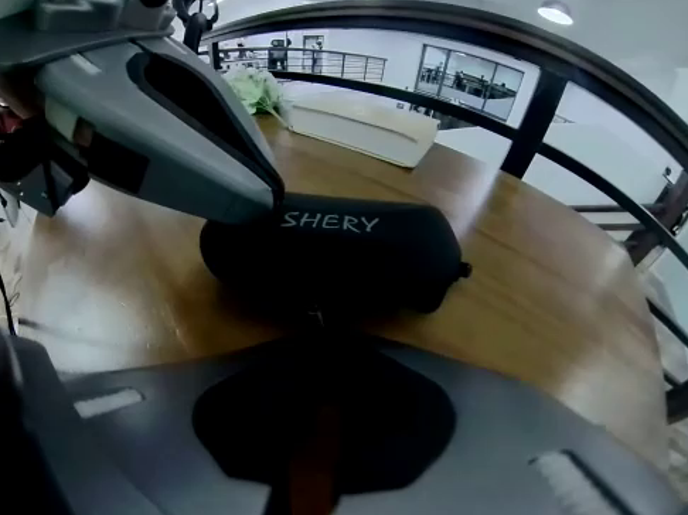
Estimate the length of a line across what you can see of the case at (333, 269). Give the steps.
Real span: about 6.4 cm
Edges: (330, 312), (339, 198)
Span in the image = sqrt((339 - 330)^2 + (312 - 198)^2) = 114 px
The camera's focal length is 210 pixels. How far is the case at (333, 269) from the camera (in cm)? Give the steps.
Depth = focal length * real span / span in the image = 210 * 6.4 / 114 = 11.8 cm
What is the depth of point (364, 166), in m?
0.271
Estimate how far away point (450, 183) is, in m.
0.261
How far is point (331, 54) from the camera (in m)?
4.185
